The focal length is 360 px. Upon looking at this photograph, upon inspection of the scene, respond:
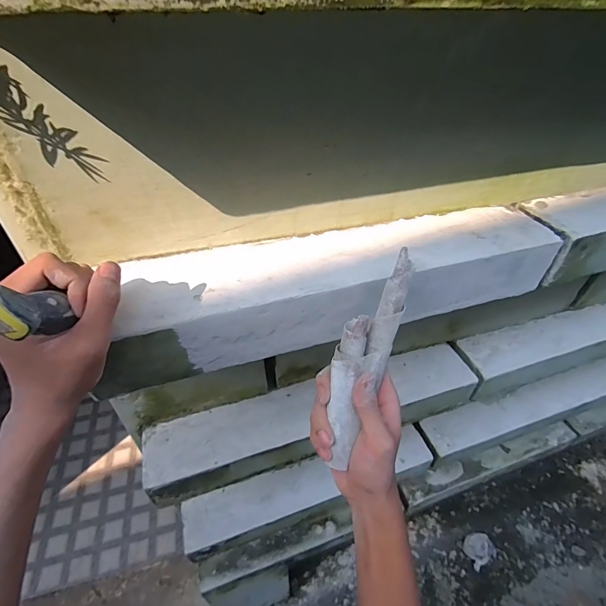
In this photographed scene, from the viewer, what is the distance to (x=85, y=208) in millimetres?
304

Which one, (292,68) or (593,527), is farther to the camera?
(593,527)

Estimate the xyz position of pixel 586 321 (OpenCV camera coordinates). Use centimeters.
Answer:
(55.8, 3.6, 70.7)

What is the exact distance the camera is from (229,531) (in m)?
0.68

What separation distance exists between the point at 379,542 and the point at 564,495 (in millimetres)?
1657

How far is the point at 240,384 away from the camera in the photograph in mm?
532

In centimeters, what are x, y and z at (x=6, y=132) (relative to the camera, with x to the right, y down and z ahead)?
(-20.9, -12.0, 25.3)

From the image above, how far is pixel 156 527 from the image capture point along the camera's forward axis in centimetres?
139.6

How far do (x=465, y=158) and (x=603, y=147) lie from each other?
21.4 cm

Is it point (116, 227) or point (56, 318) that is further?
point (116, 227)

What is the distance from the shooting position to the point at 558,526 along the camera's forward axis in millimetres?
1425

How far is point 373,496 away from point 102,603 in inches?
57.53

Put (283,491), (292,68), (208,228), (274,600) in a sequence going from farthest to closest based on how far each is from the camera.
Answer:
(274,600) → (283,491) → (208,228) → (292,68)

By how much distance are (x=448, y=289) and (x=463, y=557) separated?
1385 mm

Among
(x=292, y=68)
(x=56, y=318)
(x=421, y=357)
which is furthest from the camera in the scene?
(x=421, y=357)

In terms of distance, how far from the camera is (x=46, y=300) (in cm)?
22.0

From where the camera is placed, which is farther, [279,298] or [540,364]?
[540,364]

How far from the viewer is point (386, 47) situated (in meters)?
0.29

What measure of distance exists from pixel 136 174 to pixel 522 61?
0.37 m

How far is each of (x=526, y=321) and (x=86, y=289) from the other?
29.24 inches

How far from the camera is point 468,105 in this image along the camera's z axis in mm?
357

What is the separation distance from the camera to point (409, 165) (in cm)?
38.1

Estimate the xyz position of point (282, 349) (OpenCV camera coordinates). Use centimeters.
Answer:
(-2.1, 4.8, 36.9)
